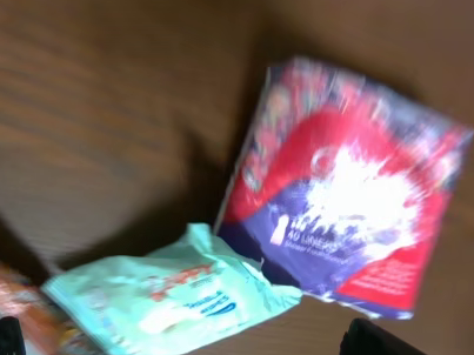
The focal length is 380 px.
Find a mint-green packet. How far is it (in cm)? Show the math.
Pixel: (164, 302)
Edges: (157, 251), (193, 348)
Span in pixels = sqrt((193 - 157)^2 + (348 - 251)^2) = 103 px
Real span: about 6.1 cm
Distance from the camera = focal length * real span / span in pixels = 380 * 6.1 / 103 = 22.5 cm
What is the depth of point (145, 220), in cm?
24.7
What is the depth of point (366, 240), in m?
0.212
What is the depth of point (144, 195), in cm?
24.5
